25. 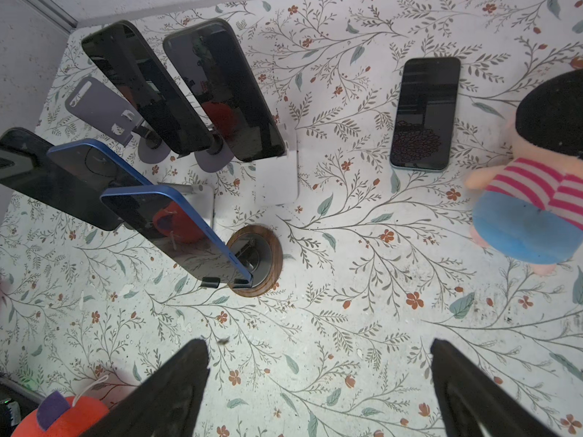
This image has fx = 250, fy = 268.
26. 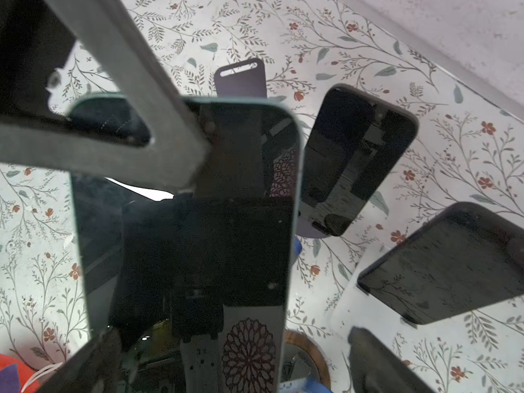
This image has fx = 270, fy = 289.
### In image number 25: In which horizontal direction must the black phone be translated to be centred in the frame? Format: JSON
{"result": "right"}

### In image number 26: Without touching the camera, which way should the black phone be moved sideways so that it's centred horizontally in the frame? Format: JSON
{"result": "left"}

